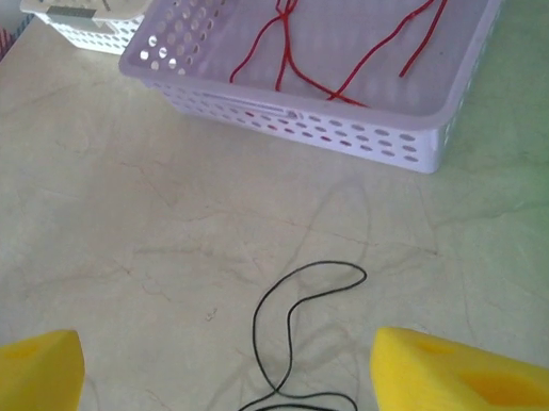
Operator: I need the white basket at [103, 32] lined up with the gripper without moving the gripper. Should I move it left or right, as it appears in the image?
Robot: right
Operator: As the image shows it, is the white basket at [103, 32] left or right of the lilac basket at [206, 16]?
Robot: left
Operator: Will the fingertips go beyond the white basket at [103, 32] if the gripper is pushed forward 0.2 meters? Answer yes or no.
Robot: no
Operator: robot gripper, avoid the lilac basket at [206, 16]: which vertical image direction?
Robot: down
